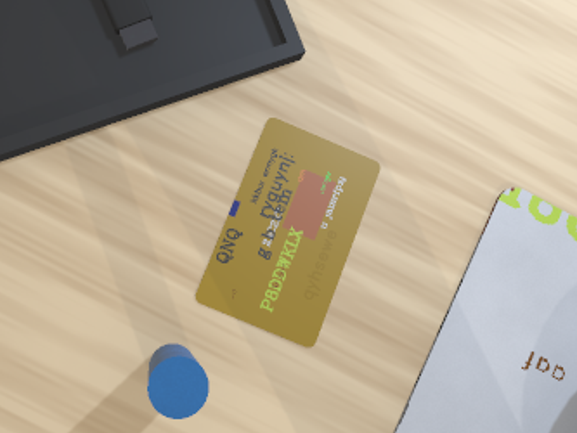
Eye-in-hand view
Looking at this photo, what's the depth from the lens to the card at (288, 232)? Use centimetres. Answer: about 29.3cm
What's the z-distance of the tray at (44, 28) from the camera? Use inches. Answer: about 11.1in
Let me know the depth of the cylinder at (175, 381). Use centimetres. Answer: about 21.0cm
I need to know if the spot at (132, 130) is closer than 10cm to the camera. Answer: no
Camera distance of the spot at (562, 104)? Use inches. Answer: about 12.8in
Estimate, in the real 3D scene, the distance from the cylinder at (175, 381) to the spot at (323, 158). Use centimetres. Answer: about 12.8cm
